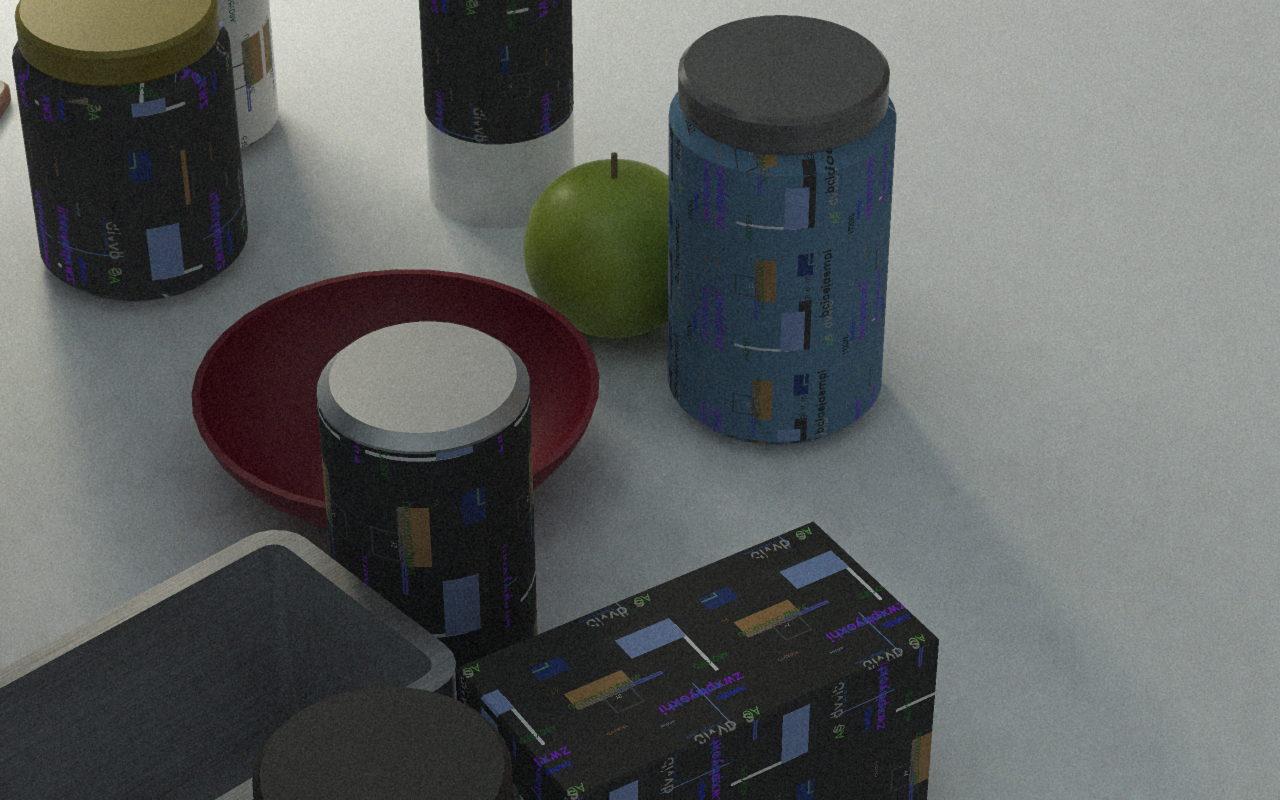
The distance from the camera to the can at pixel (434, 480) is 92.2 centimeters.
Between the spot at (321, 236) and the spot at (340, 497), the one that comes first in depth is the spot at (340, 497).
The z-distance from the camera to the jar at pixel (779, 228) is 104.5 centimeters.
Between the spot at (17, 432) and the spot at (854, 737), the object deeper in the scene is the spot at (17, 432).
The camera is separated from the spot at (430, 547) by 93.7 centimeters.
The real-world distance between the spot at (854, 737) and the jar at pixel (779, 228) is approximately 21.3 centimeters.
